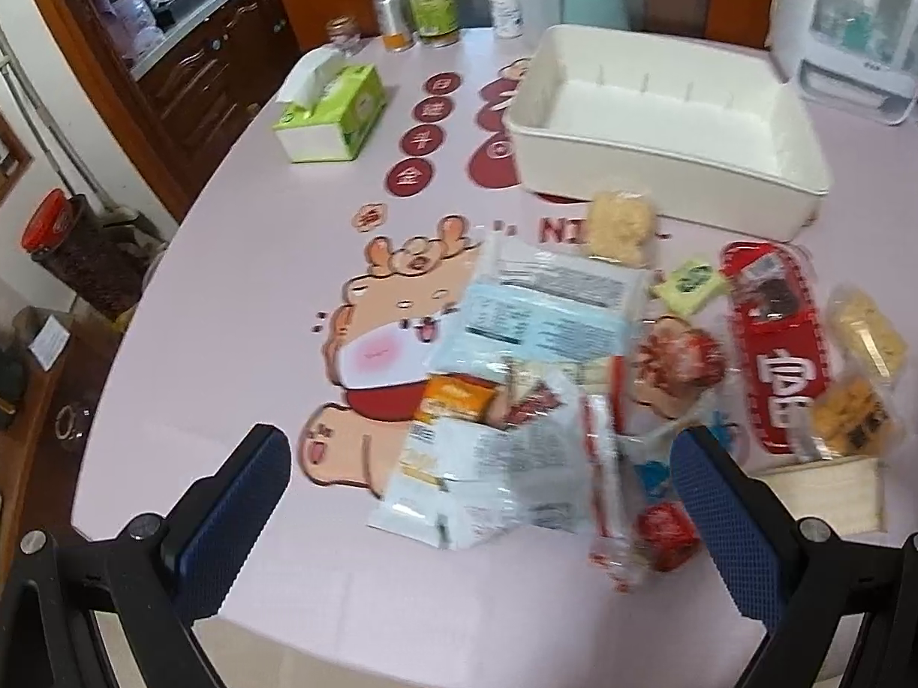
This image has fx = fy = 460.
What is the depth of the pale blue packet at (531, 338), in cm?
35.3
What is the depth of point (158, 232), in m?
1.34
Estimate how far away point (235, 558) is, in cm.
7.4
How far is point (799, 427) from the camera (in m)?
0.27
